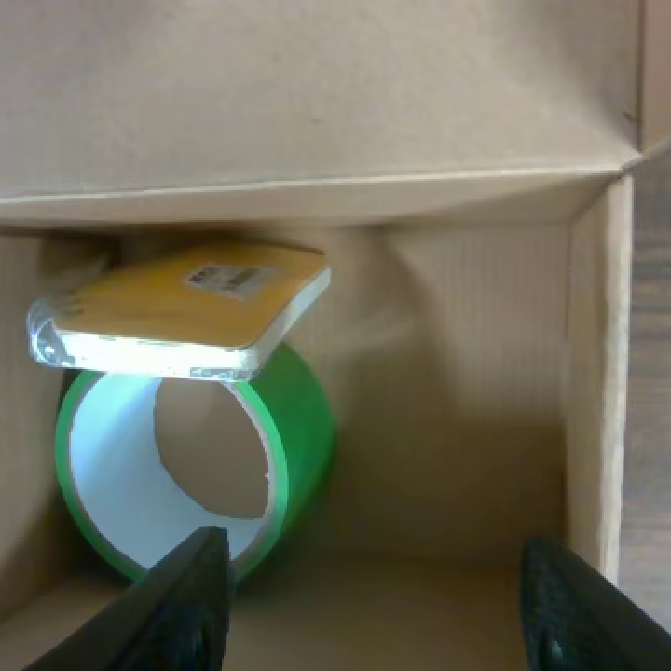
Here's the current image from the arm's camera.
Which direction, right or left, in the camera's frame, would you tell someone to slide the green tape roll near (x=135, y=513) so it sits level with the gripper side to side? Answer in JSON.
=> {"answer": "right"}
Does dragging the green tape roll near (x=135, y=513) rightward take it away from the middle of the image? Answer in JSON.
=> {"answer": "no"}
